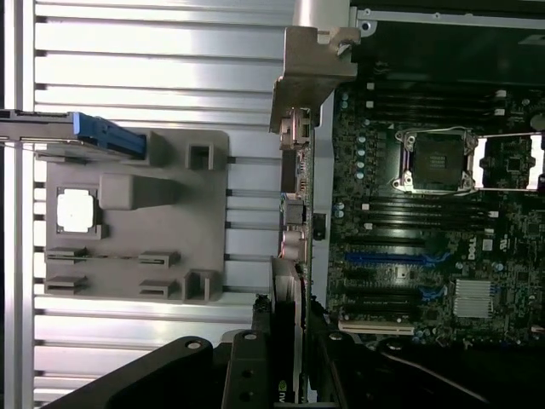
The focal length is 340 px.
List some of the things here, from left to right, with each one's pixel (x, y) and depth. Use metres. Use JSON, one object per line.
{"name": "silver CPU chip", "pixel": [75, 207], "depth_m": 0.390}
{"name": "green computer motherboard", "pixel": [438, 226], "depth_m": 0.391}

